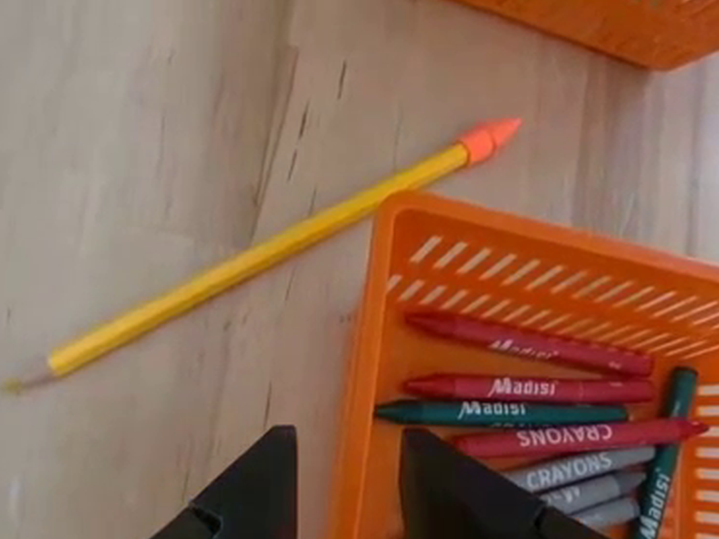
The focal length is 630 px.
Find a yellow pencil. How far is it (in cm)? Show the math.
Location: (260, 253)
Edge pixels: (3, 389), (519, 122)
Size in pixels = √((519 − 3)² + (389 − 122)²) = 581 px
Physical size ≈ 18.5 cm
Distance from the camera = focal length × physical size ÷ size in pixels = 630 × 18.5 ÷ 581 = 20.1 cm
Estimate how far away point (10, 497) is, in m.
0.169
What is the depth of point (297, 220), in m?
0.200
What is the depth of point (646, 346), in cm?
20.9
